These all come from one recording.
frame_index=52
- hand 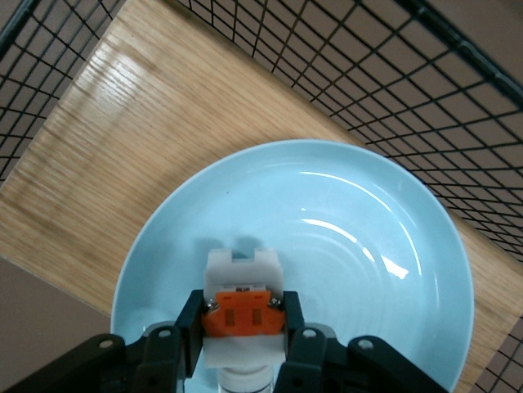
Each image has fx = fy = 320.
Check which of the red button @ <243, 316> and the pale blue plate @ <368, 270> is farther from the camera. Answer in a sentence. I'd go with the pale blue plate.
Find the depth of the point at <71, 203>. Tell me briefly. Roughly 15.6 cm from the viewpoint.
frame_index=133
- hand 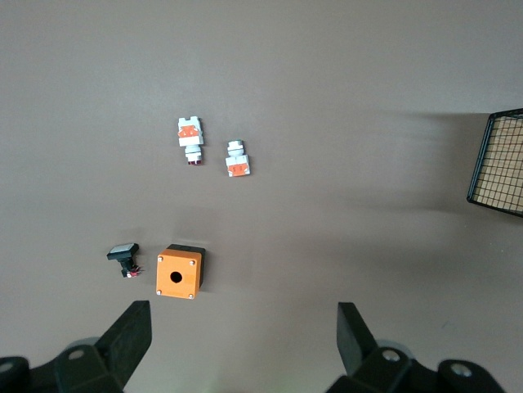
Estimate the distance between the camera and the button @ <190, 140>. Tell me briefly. Roughly 55.6 cm from the viewpoint.
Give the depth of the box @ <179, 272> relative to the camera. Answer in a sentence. That's 56.6 cm.
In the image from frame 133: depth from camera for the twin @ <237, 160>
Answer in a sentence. Its depth is about 55.9 cm.
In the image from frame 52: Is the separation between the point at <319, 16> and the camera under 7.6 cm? no
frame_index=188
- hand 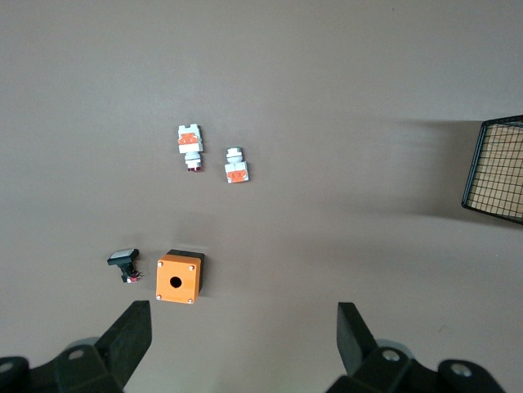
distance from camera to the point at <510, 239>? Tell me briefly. Somewhere near 58.9 cm.
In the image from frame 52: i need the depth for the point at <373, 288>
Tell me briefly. Somewhere near 17.7 cm.
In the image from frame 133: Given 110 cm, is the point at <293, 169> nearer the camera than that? yes
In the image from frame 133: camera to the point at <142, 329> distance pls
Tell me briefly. 14.2 cm from the camera.
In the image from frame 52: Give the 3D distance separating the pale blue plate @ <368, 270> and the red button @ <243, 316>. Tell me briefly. Roughly 7.8 cm in a straight line.
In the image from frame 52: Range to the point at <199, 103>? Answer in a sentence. It's roughly 15.9 cm from the lens.
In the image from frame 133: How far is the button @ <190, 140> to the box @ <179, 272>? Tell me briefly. approx 23.6 cm
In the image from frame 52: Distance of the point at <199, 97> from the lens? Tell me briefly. About 15.9 cm from the camera.
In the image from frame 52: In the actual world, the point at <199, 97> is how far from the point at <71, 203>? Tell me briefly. 8.2 cm
